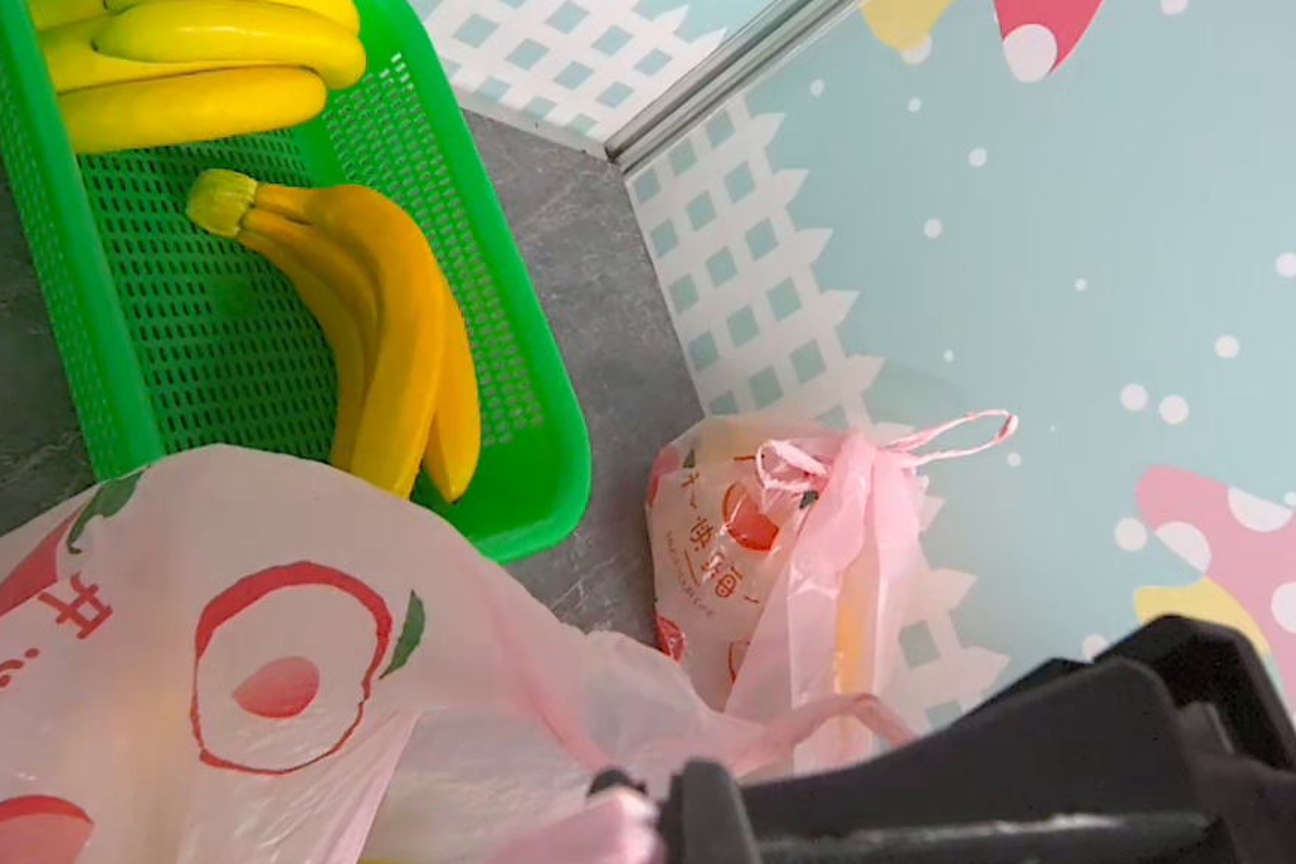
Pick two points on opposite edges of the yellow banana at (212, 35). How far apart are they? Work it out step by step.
Actual size ≈ 13.4 cm
Endpoints: (101, 22), (362, 53)
Size in pixels = sqrt((362 - 101)^2 + (53 - 22)^2) = 263 px
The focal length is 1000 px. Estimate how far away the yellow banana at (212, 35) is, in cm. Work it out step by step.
Depth = focal length * actual size / size in pixels = 1000 * 13.4 / 263 = 51.0 cm
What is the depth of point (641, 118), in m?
1.018
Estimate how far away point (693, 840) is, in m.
0.083
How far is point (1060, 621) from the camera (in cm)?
75.2
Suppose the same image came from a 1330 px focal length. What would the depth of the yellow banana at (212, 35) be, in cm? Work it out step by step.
Depth = focal length * actual size / size in pixels = 1330 * 13.4 / 263 = 67.8 cm
